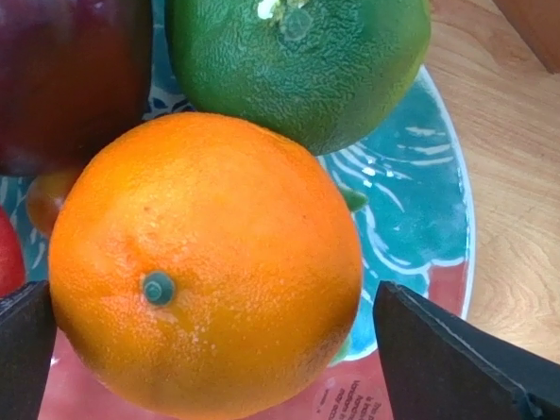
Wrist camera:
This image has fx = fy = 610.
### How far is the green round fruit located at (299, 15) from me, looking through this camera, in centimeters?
About 15.1 cm from the camera.

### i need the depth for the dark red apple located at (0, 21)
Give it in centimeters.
Roughly 11.5 cm.

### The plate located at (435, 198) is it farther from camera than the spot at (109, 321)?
yes

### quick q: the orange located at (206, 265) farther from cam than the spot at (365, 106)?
no

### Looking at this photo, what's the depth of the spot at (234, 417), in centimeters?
That's 13.4 cm.

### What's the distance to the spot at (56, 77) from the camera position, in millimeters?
The depth is 125 mm.

